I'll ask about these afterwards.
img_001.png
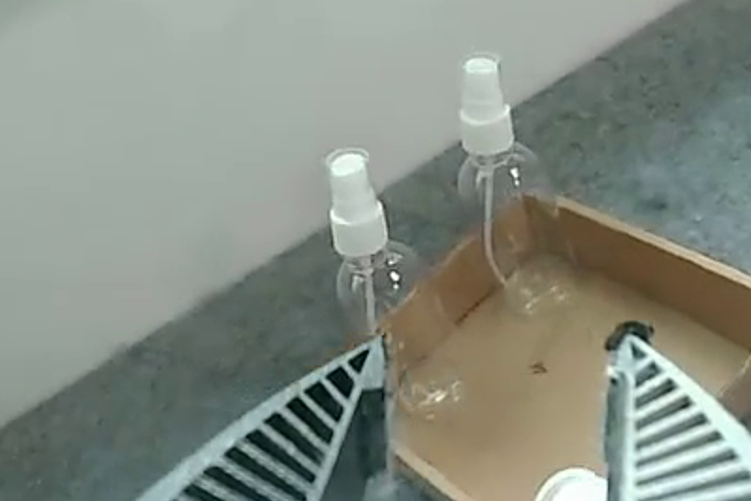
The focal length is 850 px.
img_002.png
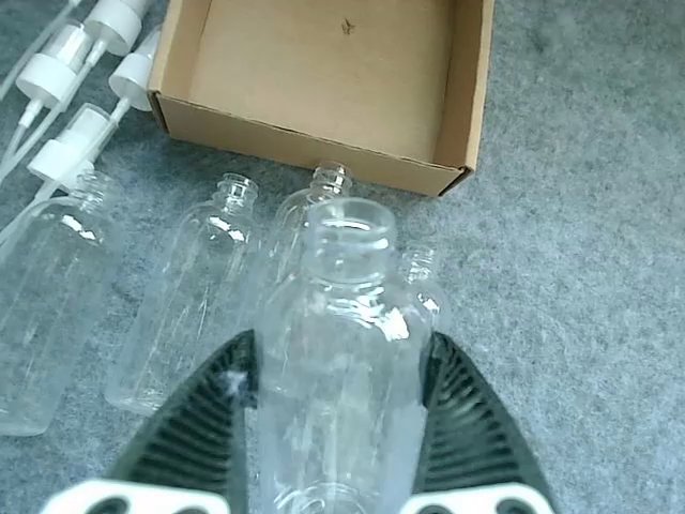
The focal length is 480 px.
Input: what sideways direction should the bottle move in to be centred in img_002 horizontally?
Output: right
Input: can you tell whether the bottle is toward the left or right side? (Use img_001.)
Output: right
